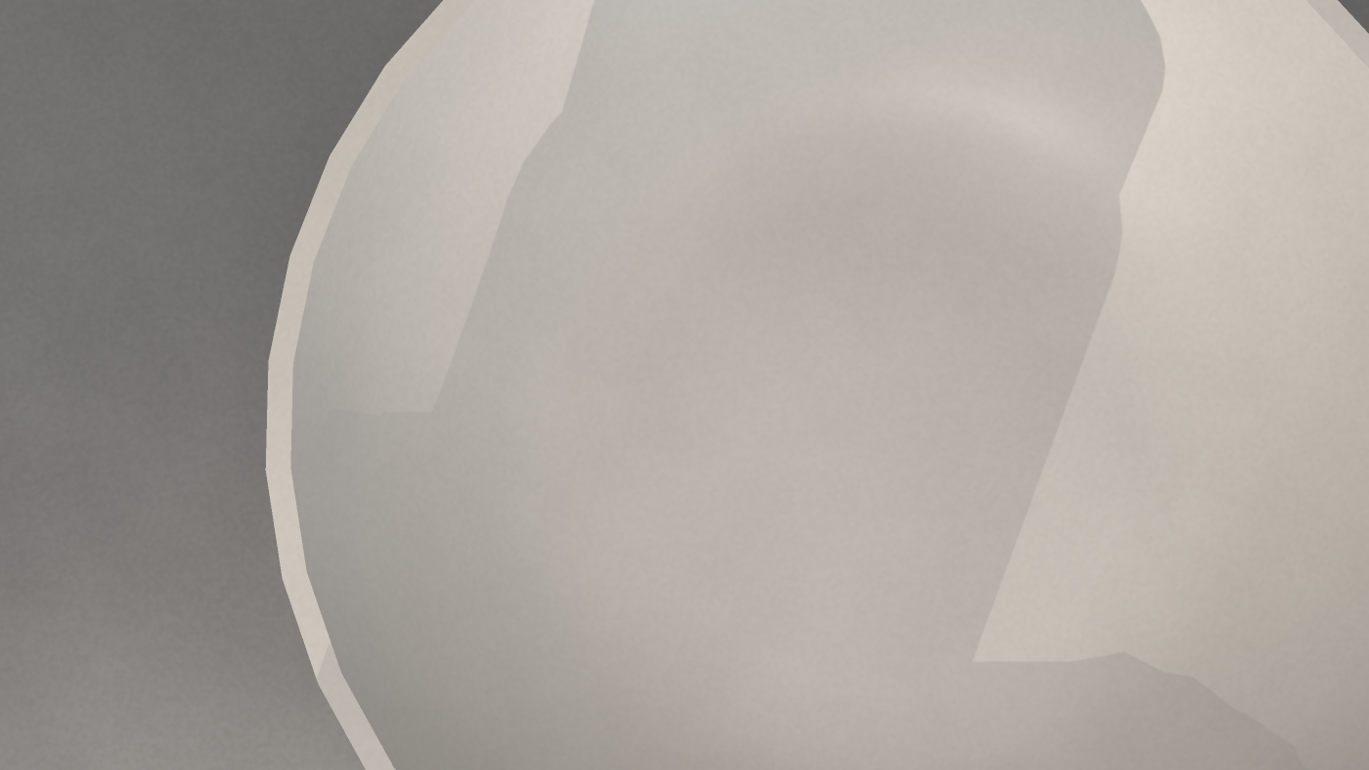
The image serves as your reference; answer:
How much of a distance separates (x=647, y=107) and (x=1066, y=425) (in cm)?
6.8

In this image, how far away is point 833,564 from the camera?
322mm

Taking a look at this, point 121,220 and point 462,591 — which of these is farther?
point 121,220

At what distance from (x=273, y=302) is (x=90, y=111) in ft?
0.119

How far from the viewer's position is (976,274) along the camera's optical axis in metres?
0.328

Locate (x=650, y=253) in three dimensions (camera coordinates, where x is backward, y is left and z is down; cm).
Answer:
(-32.9, 0.4, -1.7)

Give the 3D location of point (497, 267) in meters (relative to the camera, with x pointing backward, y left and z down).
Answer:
(-0.322, 0.024, -0.015)

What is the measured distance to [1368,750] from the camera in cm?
29.8

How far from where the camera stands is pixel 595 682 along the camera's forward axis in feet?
1.038

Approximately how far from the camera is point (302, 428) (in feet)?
0.987

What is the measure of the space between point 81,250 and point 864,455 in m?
0.108

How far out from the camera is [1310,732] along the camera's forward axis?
30.5 centimetres

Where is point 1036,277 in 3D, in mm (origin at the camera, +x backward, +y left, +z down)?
(-328, -46, -14)

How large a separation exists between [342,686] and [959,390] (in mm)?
89

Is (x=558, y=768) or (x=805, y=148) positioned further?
(x=805, y=148)

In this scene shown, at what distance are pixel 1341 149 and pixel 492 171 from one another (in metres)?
0.107

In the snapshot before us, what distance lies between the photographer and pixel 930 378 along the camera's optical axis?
12.83 inches

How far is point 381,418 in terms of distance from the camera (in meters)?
0.311

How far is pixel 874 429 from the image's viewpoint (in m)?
0.325

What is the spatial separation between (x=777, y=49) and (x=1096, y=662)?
90 mm
